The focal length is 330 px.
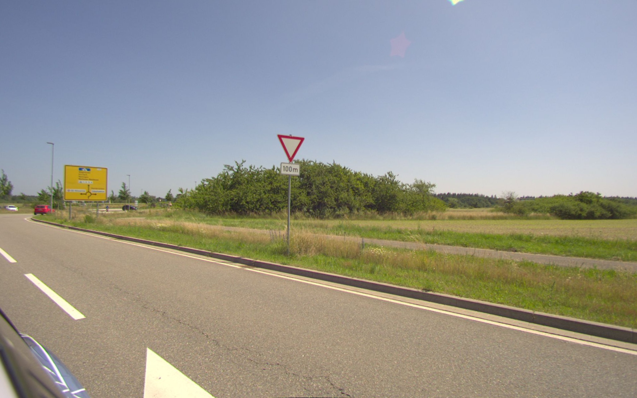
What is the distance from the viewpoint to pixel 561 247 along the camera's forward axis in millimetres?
11197

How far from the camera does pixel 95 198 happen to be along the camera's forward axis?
30.0 meters

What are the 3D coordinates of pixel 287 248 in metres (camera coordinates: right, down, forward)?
(-0.81, 1.57, 10.44)

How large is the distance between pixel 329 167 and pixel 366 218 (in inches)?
339

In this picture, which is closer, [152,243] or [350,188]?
[152,243]

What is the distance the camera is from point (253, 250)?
1022cm

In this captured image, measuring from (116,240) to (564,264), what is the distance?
16.7 metres

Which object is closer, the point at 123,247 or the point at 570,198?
the point at 123,247

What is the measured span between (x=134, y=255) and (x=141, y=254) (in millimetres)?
211

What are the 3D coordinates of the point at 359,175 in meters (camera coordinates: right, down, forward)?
(7.55, -3.46, 53.96)

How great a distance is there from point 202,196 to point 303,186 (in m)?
13.5

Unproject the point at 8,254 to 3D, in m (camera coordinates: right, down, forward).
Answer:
(-9.08, 1.65, 9.85)

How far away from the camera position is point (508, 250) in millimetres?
11178

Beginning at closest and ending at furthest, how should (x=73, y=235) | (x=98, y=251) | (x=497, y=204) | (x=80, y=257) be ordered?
(x=80, y=257)
(x=98, y=251)
(x=73, y=235)
(x=497, y=204)

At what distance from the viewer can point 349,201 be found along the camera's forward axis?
1755 inches

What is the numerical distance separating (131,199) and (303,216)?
3421 cm

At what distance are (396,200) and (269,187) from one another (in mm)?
18114

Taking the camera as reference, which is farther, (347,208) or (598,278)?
(347,208)

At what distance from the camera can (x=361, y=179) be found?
5345 centimetres

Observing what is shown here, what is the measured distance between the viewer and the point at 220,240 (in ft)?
42.9

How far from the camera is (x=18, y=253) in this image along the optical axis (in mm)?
10227

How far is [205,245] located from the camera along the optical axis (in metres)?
11.9

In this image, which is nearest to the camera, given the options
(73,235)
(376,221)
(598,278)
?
(598,278)
